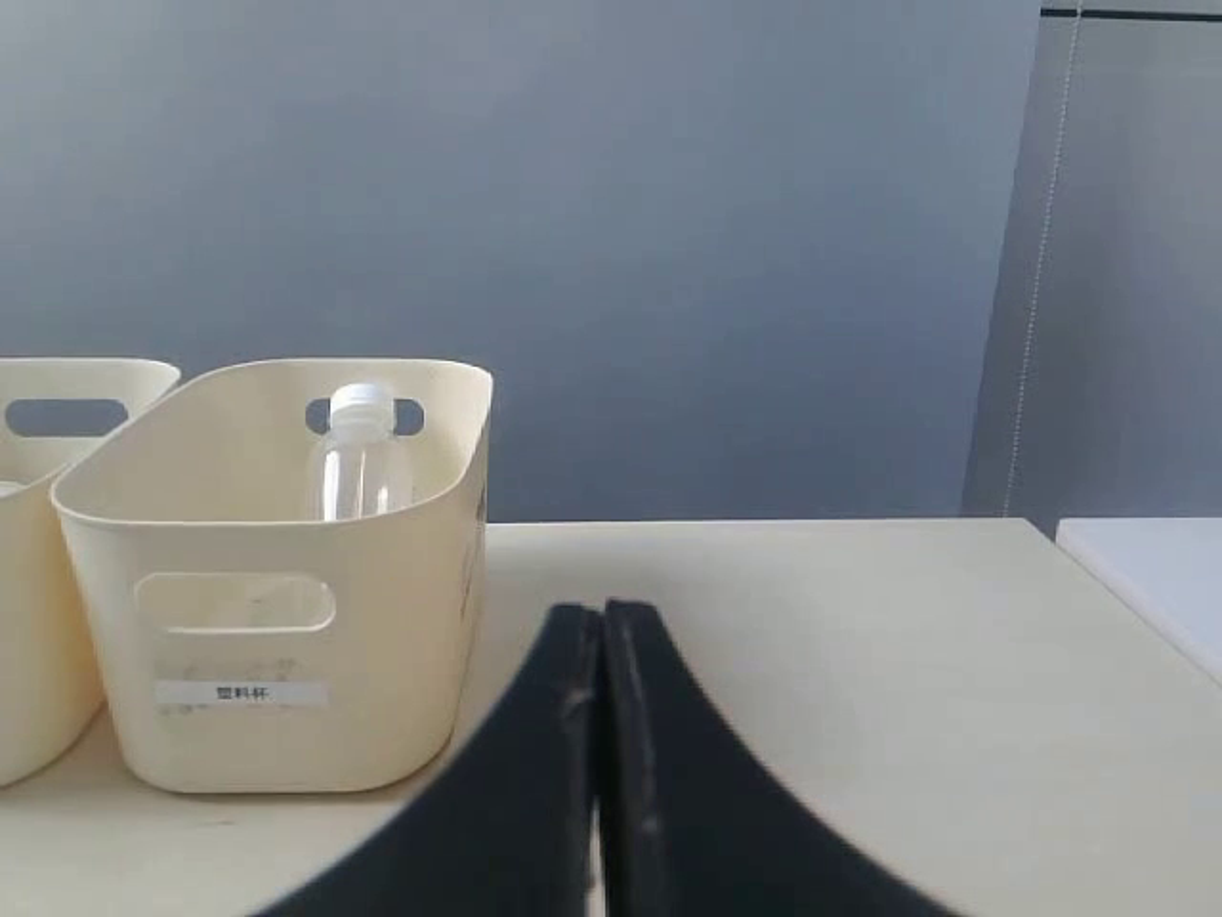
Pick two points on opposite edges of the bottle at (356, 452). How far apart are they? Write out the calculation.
Actual size ≈ 5.9 cm
Edges: (314, 452), (405, 452)
Apparent size = 405 − 314 = 91 px
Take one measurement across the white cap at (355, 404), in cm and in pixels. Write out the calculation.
Actual size ≈ 4.0 cm
Edges: (330, 402), (395, 408)
Apparent size = √((395 − 330)² + (408 − 402)²) = 65 px
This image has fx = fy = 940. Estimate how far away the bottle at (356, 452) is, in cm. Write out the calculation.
Depth = focal length × actual size / apparent size = 940 × 5.9 / 91 = 60.9 cm
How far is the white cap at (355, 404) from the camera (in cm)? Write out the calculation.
Depth = focal length × actual size / apparent size = 940 × 4.0 / 65 = 57.8 cm
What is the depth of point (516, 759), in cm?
8.0
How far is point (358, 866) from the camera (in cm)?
6.4
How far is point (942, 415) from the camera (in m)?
1.014
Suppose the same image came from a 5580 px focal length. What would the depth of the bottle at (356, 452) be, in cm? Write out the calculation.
Depth = focal length × actual size / apparent size = 5580 × 5.9 / 91 = 361.8 cm
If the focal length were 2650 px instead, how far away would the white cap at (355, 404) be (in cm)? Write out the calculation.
Depth = focal length × actual size / apparent size = 2650 × 4.0 / 65 = 163.1 cm
